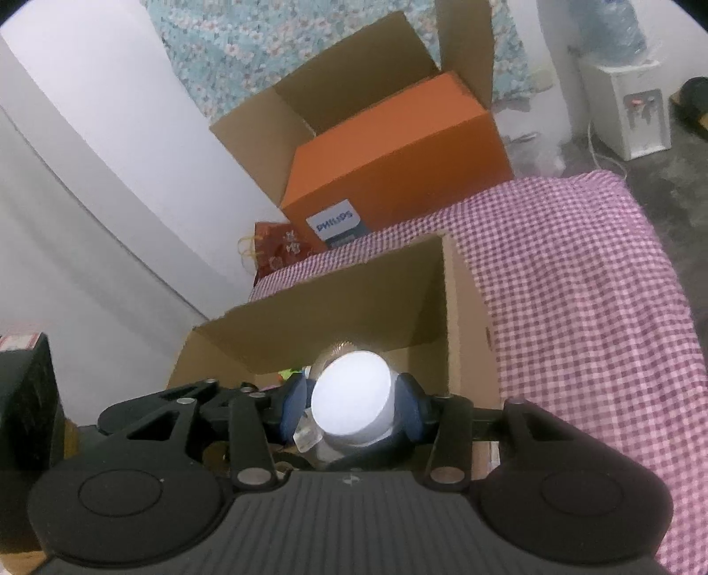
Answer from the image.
Query: How much farther from the viewer is the surface at <75, 371> than the white-capped jar located at <352, 398>?
Result: 64.5cm
Query: What distance separates the open cardboard box located at <465, 319> from the surface at <275, 371>?
Result: 27.1cm
Query: The open cardboard box located at <465, 319>: more than 11cm from the lens or not?
Result: yes
Query: Is the surface at <275, 371> more distant from the camera than 60cm?
Result: no
Query: What depth does the camera see the surface at <278, 343> at?
Result: 33.1cm
Query: If you measured straight from the white-capped jar located at <352, 398> to the surface at <263, 154> with a ruler, what would you get?
Result: 57.7cm
Query: Is the surface at <263, 154> less than 80cm out from the lens?
Result: yes
